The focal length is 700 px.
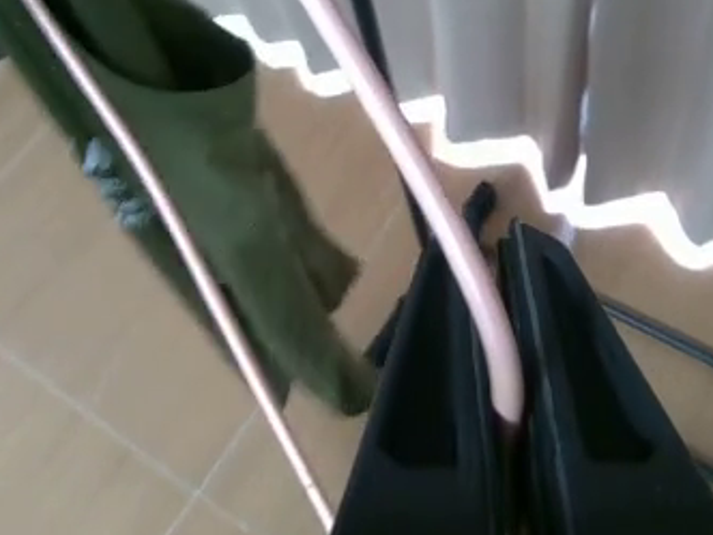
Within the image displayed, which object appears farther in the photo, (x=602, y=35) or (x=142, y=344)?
(x=142, y=344)

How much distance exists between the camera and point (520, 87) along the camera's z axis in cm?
104.7

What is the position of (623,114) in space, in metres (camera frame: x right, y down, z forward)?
(0.382, -0.219, 0.968)

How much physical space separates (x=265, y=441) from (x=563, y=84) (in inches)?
28.71

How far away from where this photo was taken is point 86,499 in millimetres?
1203

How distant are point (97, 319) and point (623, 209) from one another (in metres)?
0.958

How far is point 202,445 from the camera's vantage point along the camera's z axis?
3.911 feet

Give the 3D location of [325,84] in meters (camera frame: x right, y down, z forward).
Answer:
(-0.055, -0.339, 1.318)

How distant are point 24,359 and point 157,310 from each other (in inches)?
10.35

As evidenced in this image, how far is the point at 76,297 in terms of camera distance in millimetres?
1366

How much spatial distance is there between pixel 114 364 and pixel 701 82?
105.1 centimetres

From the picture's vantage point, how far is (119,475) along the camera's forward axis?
3.965 feet

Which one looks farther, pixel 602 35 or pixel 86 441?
pixel 86 441

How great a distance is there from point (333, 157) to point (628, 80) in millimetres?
559

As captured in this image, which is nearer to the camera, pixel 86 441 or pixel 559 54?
pixel 559 54

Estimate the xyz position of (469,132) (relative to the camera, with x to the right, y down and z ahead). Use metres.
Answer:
(0.197, -0.236, 1.206)

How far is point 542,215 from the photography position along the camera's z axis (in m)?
1.199

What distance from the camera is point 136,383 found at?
126.9 cm

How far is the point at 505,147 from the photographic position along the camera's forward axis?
120.8 centimetres

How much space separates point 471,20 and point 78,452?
3.114 ft

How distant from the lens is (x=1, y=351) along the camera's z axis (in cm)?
136.4
